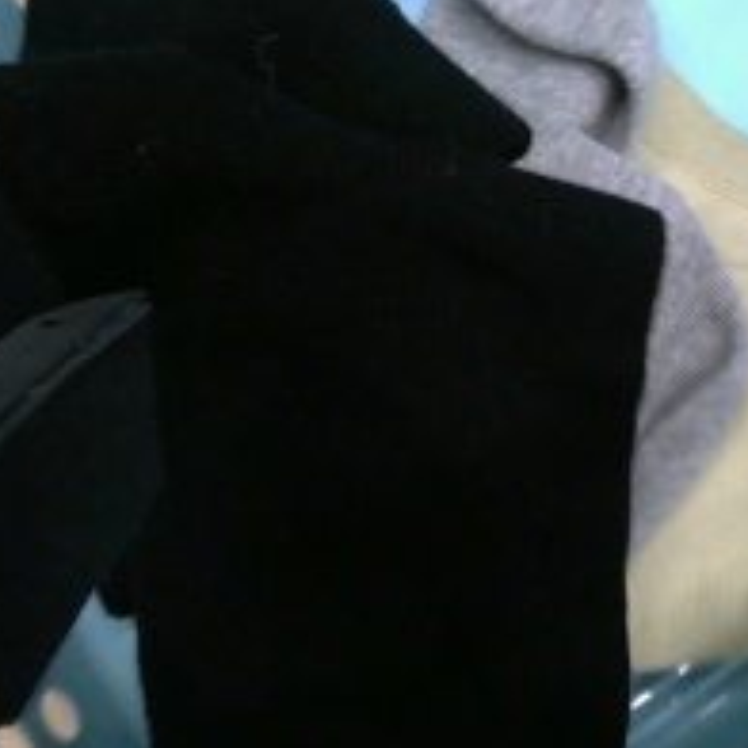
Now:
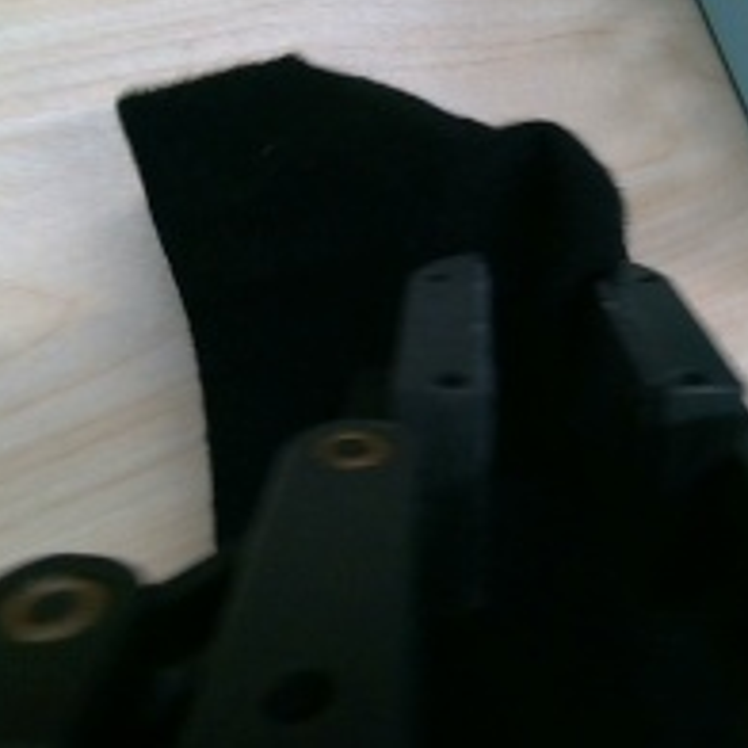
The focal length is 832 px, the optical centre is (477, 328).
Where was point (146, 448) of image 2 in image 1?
out of view
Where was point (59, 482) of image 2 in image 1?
out of view
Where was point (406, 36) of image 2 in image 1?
out of view
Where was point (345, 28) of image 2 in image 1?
out of view
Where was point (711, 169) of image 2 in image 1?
out of view
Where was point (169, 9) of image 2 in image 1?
out of view
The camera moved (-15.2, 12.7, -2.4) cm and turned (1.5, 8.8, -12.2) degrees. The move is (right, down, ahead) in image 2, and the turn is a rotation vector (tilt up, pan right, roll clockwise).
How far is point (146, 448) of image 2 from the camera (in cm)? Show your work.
Same point in image 1: out of view, so can't triangulate
Estimated depth ≈ 13.2 cm
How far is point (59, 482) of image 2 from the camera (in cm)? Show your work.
Same point in image 1: out of view, so can't triangulate
Estimated depth ≈ 12.8 cm
